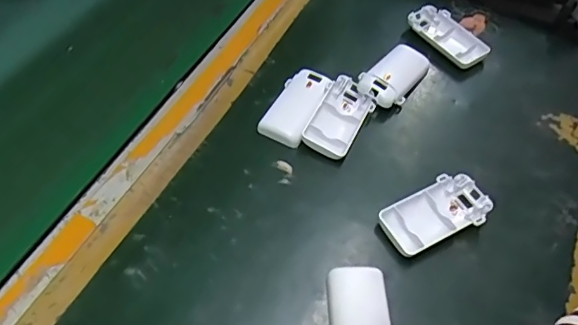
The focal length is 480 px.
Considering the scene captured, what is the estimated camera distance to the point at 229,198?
42.1 cm

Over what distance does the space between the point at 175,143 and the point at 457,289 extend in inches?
10.73

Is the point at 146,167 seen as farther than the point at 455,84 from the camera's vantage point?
No

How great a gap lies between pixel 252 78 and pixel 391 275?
0.250m

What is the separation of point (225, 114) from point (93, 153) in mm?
148

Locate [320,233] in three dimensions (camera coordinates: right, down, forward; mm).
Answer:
(26, 60, 409)

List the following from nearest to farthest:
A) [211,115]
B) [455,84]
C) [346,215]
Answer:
1. [346,215]
2. [211,115]
3. [455,84]

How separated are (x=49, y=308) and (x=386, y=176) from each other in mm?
295

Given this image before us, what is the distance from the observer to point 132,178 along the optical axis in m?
0.426

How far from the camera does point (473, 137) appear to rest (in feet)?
1.588

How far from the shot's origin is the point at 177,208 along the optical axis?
41.3cm

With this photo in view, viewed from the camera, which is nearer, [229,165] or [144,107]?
[229,165]

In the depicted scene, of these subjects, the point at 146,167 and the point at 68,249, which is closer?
the point at 68,249

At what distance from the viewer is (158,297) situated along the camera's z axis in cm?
36.3

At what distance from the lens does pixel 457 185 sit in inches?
16.96

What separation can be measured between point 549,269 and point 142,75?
0.436m

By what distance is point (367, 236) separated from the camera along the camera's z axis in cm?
40.8

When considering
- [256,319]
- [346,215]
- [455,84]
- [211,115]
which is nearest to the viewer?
[256,319]

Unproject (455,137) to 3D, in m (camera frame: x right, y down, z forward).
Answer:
(0.165, -0.025, 0.480)

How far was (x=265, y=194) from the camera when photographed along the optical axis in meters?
0.428

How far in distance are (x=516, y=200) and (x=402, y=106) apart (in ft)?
0.471

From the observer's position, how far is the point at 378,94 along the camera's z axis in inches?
19.14

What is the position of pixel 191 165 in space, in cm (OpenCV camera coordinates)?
(-8.8, 0.3, 44.1)
